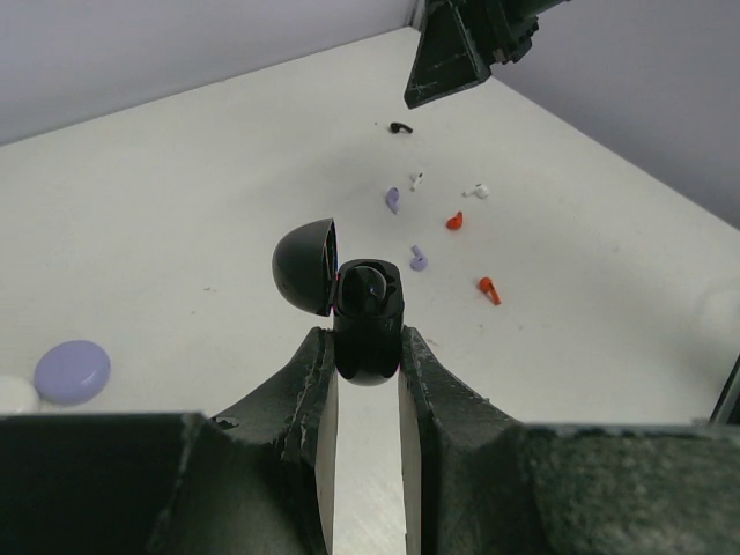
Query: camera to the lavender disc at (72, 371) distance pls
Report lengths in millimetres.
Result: 337 millimetres
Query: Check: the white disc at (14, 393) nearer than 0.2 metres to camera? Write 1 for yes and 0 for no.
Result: 0
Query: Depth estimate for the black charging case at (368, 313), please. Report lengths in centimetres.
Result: 12.1 centimetres
